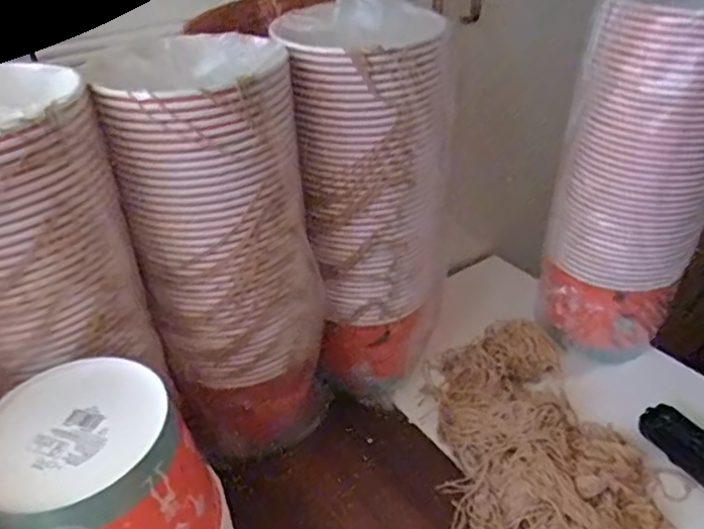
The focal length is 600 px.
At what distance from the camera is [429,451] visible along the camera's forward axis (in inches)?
27.19

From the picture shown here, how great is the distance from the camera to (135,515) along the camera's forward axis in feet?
1.28

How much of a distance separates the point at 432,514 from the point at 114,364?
0.36 meters

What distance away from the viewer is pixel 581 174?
676mm

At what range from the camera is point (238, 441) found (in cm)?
63.2

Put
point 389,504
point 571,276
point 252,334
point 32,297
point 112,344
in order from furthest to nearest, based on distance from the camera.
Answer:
point 571,276 → point 389,504 → point 252,334 → point 112,344 → point 32,297

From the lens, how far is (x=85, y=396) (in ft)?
1.43

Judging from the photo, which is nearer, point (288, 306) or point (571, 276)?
point (288, 306)

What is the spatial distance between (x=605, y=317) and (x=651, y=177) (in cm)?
18.7

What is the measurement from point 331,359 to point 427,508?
0.624 feet

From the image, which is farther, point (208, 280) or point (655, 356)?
point (655, 356)

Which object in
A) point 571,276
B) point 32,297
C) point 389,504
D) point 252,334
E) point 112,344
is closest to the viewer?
point 32,297

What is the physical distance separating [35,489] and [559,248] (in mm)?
594

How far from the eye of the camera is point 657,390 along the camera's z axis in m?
0.80

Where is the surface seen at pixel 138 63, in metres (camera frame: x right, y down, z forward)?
(-0.184, -0.173, 0.517)

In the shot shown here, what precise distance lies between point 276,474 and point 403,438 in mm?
158

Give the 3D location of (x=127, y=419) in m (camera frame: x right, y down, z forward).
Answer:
(-0.156, 0.107, 0.417)

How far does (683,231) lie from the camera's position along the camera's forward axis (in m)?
0.69

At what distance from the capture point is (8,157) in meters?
0.38

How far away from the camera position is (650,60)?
22.70 inches

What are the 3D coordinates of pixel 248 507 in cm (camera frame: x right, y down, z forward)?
(-10.4, 24.3, 60.1)

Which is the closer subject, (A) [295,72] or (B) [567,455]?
(A) [295,72]

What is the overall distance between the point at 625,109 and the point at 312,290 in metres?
0.37
